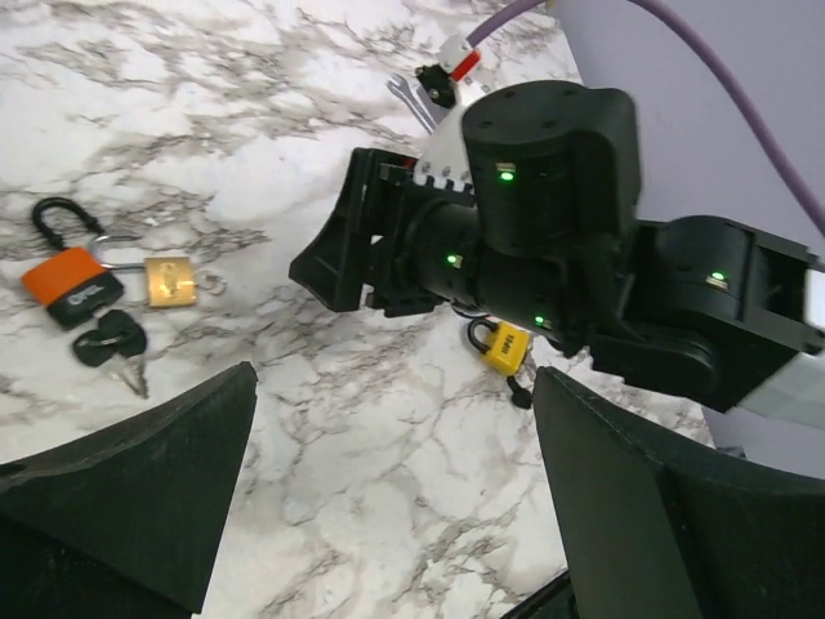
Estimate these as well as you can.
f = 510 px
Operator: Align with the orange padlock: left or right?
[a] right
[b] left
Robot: [b]
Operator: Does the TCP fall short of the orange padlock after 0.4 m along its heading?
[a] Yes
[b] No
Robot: [b]
